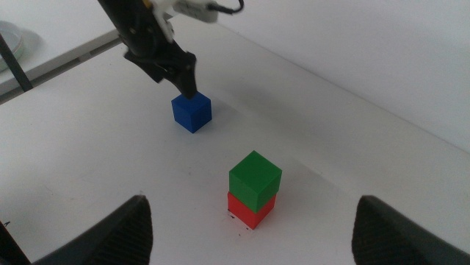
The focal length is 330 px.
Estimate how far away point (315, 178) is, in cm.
54.1
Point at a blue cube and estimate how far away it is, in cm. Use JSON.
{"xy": [192, 111], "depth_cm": 56.0}
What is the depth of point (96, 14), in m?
0.826
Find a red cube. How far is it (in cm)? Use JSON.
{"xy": [248, 212], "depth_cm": 45.9}
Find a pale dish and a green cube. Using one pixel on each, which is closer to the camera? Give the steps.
Pale dish: at (13, 37), depth ~ 74.6 cm
Green cube: at (255, 177), depth ~ 42.1 cm
Compare the depths: 42.1 < 74.6
Closer to the camera: green cube
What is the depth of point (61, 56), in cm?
73.0
